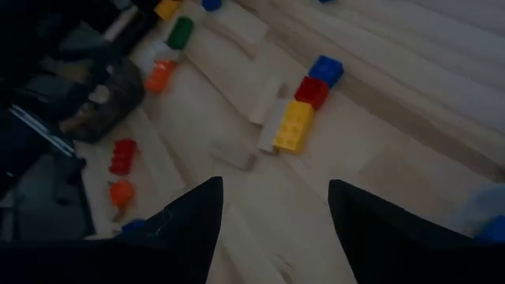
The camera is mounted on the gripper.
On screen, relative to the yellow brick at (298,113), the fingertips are lower.
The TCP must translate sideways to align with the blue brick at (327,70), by 81 mm to the right.
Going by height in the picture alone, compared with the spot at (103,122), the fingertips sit lower.
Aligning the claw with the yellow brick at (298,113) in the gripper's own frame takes 45 mm to the right and 22 mm down.
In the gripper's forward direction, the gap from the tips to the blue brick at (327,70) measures 243 mm.
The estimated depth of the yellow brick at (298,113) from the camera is 325 mm.
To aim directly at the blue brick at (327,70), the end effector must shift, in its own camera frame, up.
